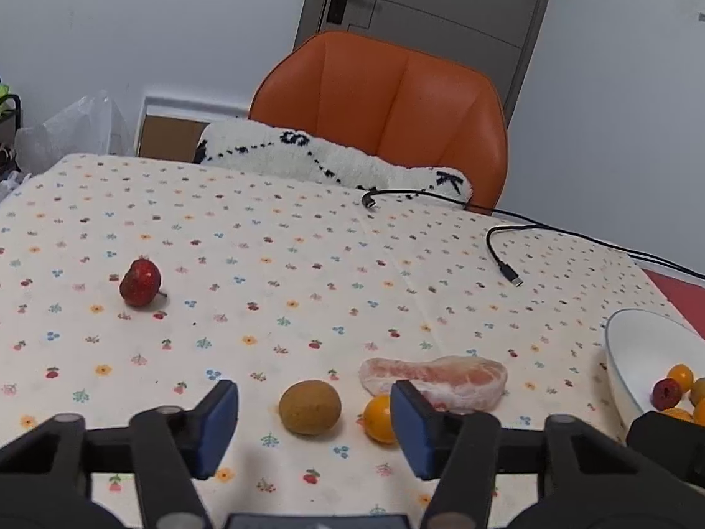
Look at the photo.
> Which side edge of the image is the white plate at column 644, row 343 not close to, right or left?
left
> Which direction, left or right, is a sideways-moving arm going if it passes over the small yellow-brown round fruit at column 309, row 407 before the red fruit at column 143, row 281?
left
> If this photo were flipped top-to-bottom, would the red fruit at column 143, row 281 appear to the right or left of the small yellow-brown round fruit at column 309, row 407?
left
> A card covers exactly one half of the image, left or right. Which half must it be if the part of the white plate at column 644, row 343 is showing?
left
